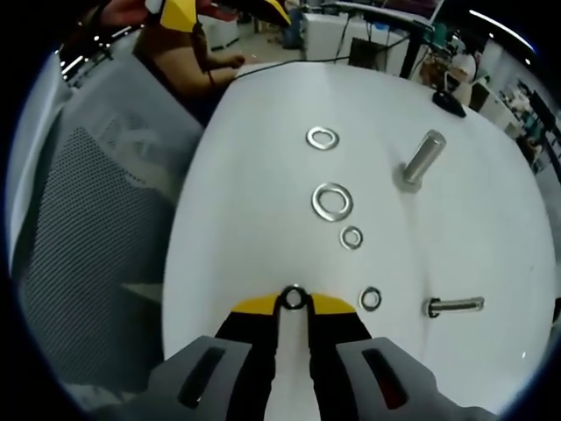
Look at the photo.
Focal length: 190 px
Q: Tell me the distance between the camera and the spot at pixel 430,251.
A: 13.0 cm.
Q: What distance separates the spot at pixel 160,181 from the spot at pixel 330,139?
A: 20.3 cm.
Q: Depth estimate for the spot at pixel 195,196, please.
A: 16.4 cm.
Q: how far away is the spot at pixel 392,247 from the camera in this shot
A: 13.5 cm.
